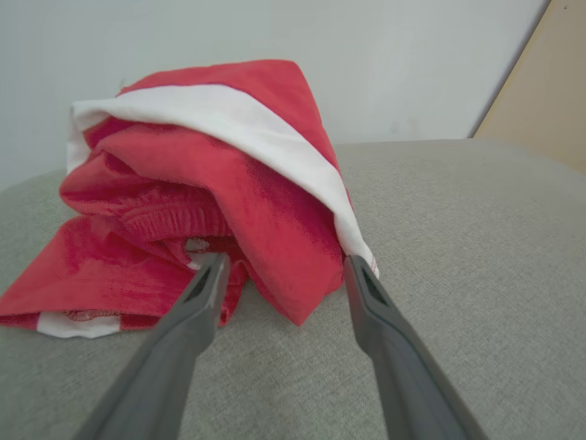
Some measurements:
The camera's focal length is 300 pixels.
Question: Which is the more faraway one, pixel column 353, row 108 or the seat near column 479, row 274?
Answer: pixel column 353, row 108

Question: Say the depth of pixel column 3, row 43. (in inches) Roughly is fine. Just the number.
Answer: 13

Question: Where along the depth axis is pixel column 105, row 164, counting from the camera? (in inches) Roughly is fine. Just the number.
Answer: 5

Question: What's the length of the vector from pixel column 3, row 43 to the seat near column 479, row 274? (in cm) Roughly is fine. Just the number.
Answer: 54

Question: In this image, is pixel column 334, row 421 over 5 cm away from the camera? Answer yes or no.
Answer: yes

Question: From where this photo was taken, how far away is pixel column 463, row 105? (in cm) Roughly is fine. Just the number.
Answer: 96

